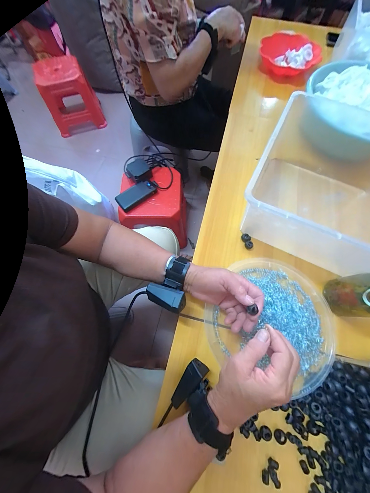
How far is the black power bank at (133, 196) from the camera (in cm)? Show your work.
Opposite edges: (119, 206), (153, 183)
True size ≈ 15.6 cm
Size in pixels = sqrt((153 - 119)^2 + (206 - 183)^2) = 41 px
Focal length ≈ 180 px
Distance = focal length * true size / size in pixels = 180 * 15.6 / 41 = 68.5 cm
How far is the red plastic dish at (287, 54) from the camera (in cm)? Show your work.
Opposite edges: (259, 54), (321, 54)
True size ≈ 22.0 cm
Size in pixels = 321 - 259 = 62 px
Distance = focal length * true size / size in pixels = 180 * 22.0 / 62 = 63.9 cm
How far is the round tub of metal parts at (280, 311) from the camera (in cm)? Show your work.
Opposite edges: (206, 305), (332, 365)
True size ≈ 26.2 cm
Size in pixels = sqrt((332 - 206)^2 + (365 - 305)^2) = 140 px
Distance = focal length * true size / size in pixels = 180 * 26.2 / 140 = 33.7 cm
